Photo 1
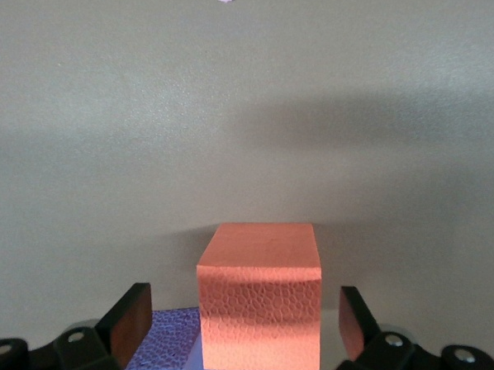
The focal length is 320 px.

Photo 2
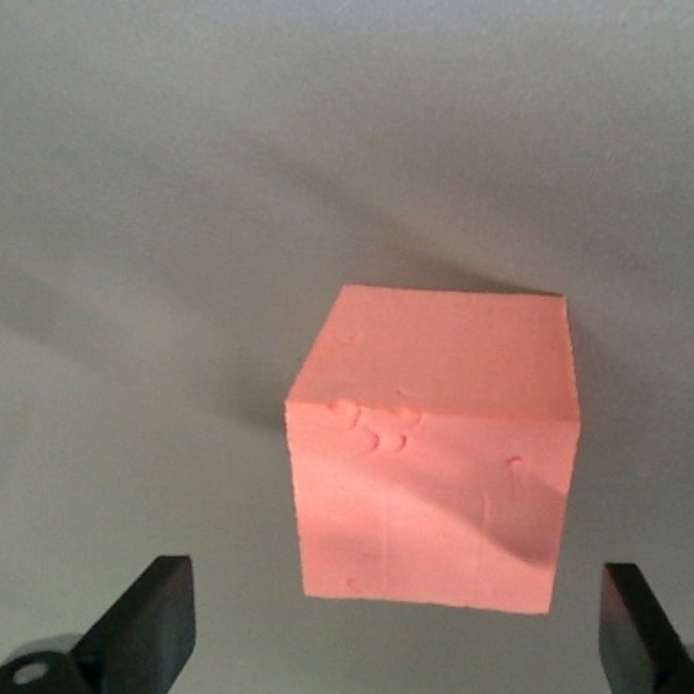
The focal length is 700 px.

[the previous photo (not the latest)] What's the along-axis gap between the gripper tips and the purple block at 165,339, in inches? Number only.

1.3

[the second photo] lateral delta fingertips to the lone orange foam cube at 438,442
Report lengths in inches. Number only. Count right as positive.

0.4

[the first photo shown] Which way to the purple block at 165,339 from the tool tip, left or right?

left

